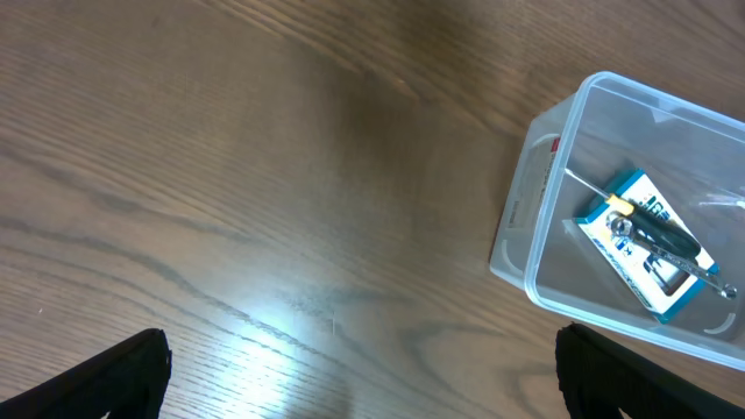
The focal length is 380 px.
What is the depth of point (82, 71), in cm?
32.9
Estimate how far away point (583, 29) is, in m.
0.392
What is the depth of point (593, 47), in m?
0.393
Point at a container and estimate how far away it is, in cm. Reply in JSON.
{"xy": [622, 127], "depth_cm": 37.2}
